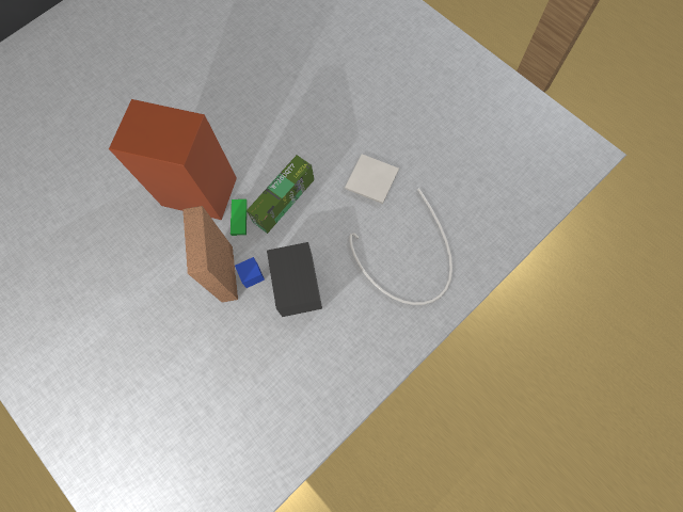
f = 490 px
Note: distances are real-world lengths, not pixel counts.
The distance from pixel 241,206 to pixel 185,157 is 21.0 centimetres.
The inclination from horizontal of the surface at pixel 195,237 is 0°.
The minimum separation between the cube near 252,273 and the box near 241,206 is 6.1 centimetres.
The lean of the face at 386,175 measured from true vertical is 89°.
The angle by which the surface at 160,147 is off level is 0°.
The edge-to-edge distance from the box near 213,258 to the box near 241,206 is 2.3 centimetres.
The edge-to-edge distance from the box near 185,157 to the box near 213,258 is 5.8 centimetres.
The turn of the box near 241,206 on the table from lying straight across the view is 88°.
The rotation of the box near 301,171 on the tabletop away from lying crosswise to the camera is 52°.
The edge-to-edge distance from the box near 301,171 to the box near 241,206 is 1.3 centimetres.
